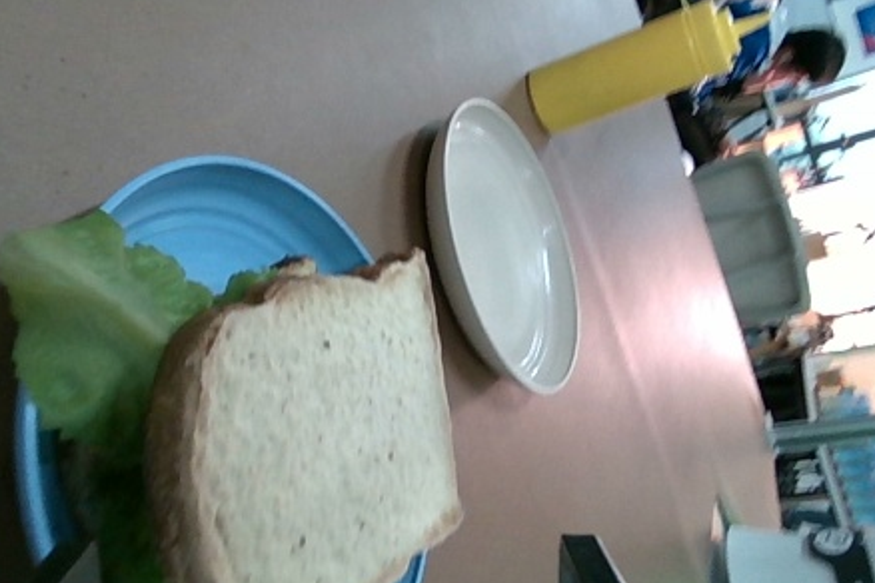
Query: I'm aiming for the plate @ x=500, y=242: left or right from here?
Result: right
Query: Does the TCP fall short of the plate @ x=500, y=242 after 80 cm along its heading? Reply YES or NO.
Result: NO
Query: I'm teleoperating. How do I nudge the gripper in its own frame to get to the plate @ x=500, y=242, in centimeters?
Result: right: 9.3 cm; up: 4.2 cm; forward: 39.4 cm
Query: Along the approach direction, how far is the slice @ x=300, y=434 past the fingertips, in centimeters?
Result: 6.3 cm
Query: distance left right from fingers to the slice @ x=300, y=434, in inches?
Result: left: 0.6 in
